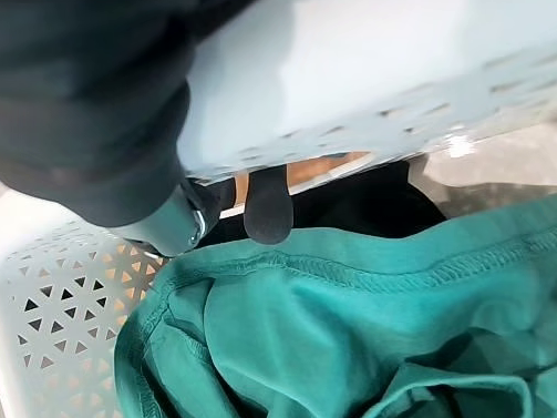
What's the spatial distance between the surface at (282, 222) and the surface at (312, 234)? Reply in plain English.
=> Close to 55 mm.
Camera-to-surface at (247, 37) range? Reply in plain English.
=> 61 mm or so.
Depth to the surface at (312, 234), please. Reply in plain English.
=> Roughly 169 mm.
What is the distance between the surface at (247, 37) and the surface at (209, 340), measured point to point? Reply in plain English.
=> Looks like 139 mm.
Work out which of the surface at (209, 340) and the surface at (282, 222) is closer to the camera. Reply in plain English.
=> The surface at (282, 222) is closest.
